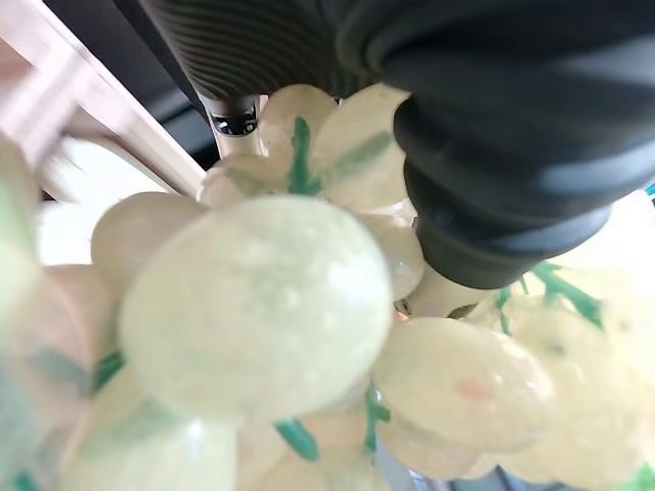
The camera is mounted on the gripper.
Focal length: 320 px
> quick q: the spot at pixel (x=476, y=234) under 3 centimetres from the cam? Return JSON.
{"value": false}
> Camera-to-spot at pixel (x=76, y=410) range (centimetres)? No need to be exact. Return JSON.
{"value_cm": 7}
> which one is more distant the spot at pixel (x=556, y=401) or the spot at pixel (x=31, y=397)
Return JSON.
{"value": "spot at pixel (x=556, y=401)"}
> What's the camera's distance to the spot at pixel (x=455, y=360) (centimetres)? No need to be exact. Return JSON.
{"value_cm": 8}
> Judge whether the spot at pixel (x=386, y=445) lies more than 10 centimetres away from the camera. Return JSON.
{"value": false}
> What's the length of the vector from the spot at pixel (x=556, y=401) to the spot at pixel (x=76, y=410) (centimetres)? No need to be exact. Return JSON.
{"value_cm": 12}
> Say the depth of the spot at pixel (x=393, y=345). Give it in centimetres. No need to be exact. Return JSON.
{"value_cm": 8}
